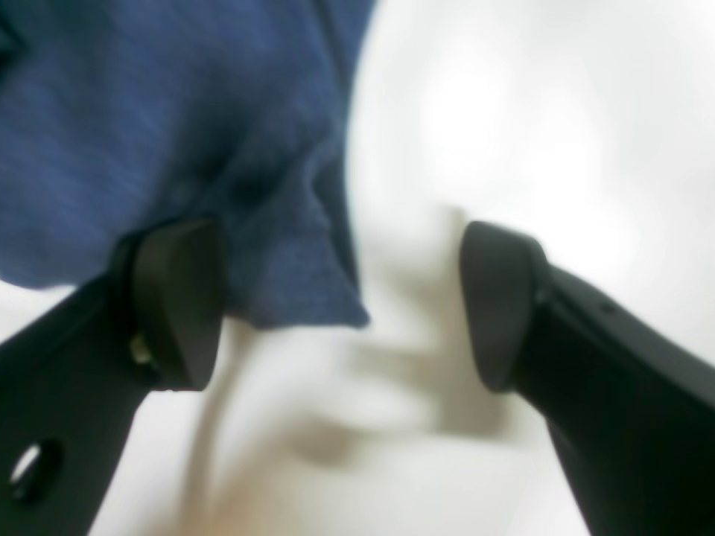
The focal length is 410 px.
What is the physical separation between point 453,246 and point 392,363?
0.141 feet

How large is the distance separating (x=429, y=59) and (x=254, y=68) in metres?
0.050

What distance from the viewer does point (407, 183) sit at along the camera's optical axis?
0.122 metres

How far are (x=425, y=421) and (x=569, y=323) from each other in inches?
3.24

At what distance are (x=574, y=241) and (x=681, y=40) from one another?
5.4 cm

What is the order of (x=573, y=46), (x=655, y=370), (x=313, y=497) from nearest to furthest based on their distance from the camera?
(x=655, y=370), (x=573, y=46), (x=313, y=497)

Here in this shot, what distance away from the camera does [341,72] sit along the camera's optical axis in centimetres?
11.6

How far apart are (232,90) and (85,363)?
0.088m

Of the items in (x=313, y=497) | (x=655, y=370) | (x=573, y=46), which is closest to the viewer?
(x=655, y=370)

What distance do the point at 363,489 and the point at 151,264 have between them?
0.116 m

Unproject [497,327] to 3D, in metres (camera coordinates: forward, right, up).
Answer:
(0.086, 0.029, -0.012)

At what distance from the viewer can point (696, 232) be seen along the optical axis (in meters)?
0.113

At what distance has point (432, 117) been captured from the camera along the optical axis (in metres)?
0.117

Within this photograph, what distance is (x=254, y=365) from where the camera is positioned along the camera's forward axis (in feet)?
0.470

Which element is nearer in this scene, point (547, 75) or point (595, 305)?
point (595, 305)

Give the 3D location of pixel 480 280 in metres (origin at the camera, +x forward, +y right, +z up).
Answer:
(0.094, 0.028, -0.003)

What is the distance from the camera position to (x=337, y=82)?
0.381ft

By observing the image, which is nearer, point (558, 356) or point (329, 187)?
point (558, 356)

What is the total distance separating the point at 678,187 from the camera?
4.37 inches

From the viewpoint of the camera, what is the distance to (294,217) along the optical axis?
12.3 centimetres

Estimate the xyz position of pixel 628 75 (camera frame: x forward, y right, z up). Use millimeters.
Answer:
(106, 69, 49)

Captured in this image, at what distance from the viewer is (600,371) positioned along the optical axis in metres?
0.064

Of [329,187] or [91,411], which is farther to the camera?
[329,187]
